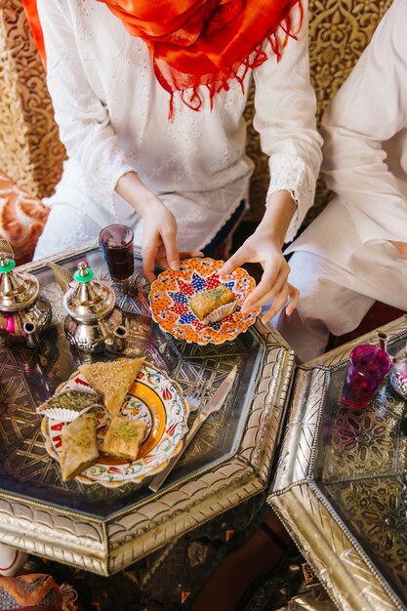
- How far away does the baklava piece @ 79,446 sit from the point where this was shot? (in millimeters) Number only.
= 1016
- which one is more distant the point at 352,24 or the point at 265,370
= point at 352,24
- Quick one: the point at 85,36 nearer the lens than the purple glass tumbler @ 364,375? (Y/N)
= N
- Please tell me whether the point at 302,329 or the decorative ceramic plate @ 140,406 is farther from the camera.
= point at 302,329
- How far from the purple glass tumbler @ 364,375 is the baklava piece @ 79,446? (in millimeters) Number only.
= 389
